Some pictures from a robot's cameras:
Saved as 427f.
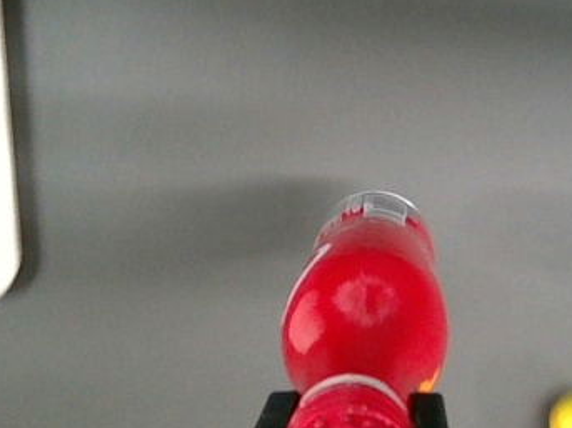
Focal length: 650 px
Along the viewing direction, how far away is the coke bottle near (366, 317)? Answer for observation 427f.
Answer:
about 172 mm
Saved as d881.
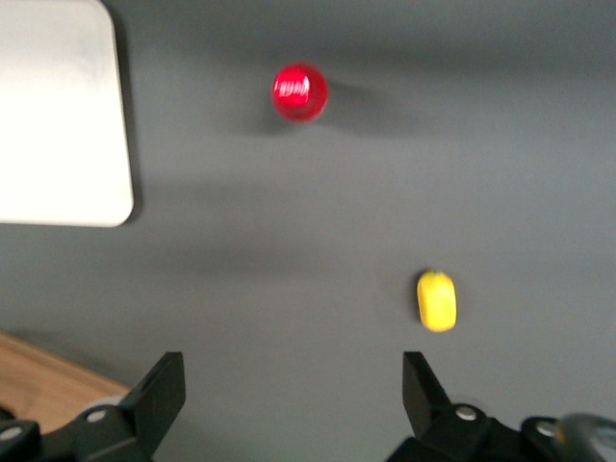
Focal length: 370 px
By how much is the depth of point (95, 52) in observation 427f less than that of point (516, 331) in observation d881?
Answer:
100 mm
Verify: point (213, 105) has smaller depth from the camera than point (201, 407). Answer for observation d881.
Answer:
yep
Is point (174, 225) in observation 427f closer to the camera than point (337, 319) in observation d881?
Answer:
yep
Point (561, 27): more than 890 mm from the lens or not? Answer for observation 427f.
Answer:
nope
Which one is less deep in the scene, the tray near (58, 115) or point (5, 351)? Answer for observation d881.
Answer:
the tray near (58, 115)
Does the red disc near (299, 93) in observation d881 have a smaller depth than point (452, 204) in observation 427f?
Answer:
yep
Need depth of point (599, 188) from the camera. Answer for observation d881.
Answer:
about 458 mm
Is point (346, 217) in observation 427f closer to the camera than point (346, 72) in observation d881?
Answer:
yep
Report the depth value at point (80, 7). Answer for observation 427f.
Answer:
about 414 mm
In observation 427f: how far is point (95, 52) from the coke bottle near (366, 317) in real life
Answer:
about 311 mm
